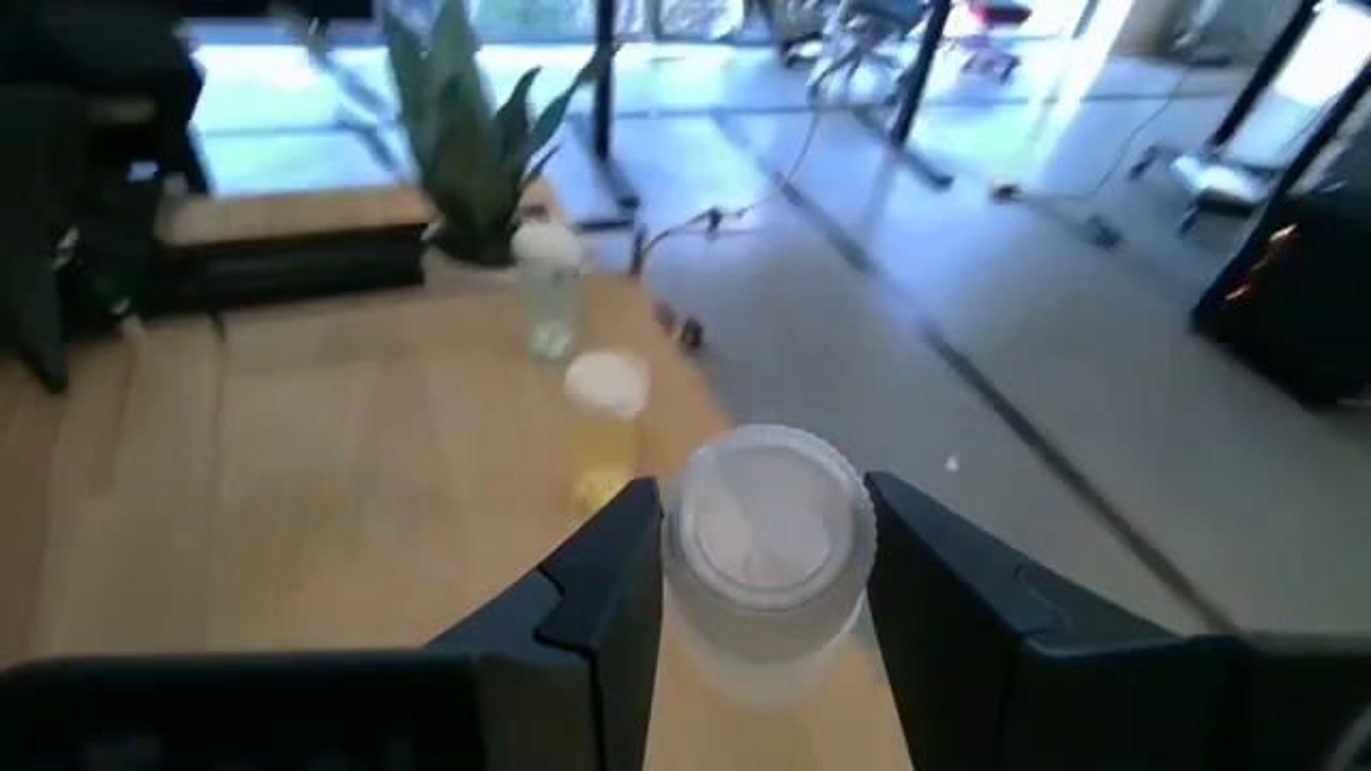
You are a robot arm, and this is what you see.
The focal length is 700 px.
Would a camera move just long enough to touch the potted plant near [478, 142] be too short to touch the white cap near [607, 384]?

No.

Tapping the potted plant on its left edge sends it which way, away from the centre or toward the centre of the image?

Toward the centre.

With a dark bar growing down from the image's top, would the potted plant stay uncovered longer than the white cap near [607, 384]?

No.

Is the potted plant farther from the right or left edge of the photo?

Right.

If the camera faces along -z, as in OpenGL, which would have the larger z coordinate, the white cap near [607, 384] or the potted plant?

The white cap.

